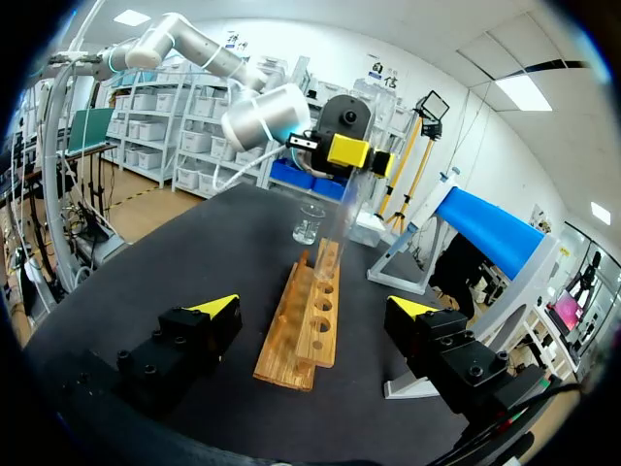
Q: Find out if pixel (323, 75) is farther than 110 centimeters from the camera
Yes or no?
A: Yes
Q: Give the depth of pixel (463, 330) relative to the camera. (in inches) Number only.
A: 2.4
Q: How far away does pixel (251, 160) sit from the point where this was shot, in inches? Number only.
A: 76.6
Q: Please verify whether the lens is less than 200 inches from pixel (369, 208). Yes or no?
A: Yes
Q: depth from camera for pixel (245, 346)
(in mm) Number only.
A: 216
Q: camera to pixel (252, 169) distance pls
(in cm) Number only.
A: 194.0
